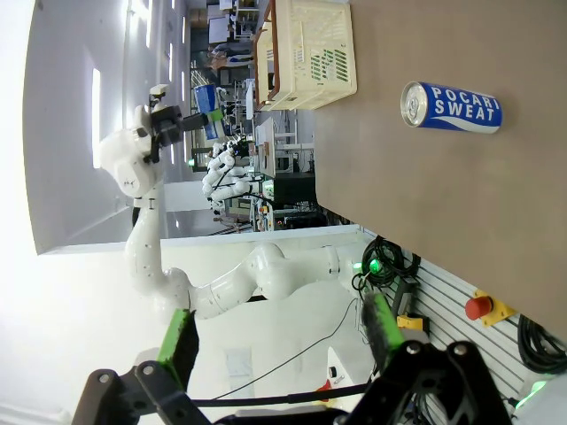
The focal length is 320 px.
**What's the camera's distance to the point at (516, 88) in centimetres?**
28.5

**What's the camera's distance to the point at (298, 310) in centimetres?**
214.8

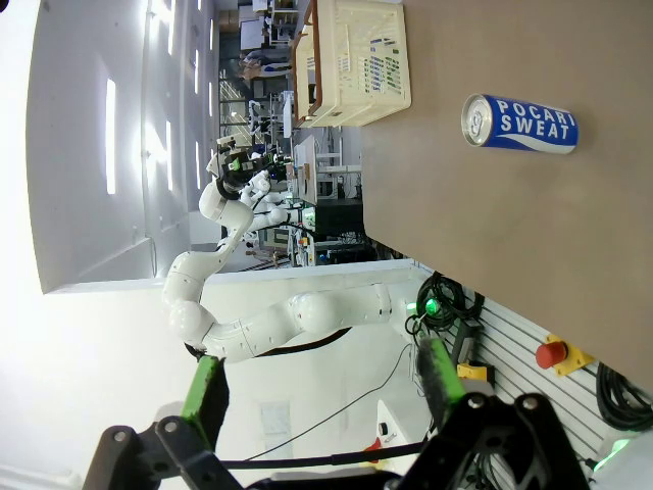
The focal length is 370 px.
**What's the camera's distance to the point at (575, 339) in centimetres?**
35.0

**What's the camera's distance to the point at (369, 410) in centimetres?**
227.5

